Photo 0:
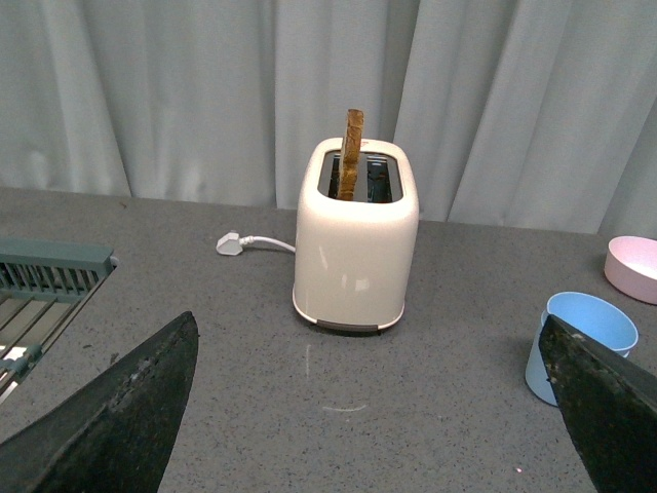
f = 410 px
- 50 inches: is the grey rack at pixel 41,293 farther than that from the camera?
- No.
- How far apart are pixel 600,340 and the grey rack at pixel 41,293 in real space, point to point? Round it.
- 28 inches.
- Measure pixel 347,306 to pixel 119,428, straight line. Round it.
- 15 inches.
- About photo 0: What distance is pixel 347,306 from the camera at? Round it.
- 18 inches.
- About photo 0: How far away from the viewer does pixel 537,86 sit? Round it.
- 23 inches.
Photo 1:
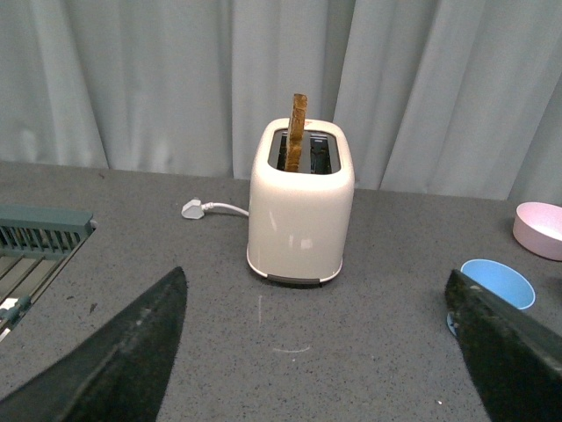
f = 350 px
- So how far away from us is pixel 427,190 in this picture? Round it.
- 28 inches.
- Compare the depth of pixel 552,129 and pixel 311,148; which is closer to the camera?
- Pixel 311,148.
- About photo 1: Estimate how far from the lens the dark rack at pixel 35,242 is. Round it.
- 24 inches.
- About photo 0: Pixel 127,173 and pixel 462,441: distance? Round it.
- 27 inches.
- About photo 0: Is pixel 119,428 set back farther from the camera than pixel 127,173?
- No.
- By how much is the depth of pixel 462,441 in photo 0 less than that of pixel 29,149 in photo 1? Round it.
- 14 inches.
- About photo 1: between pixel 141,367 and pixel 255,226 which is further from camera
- Pixel 255,226.
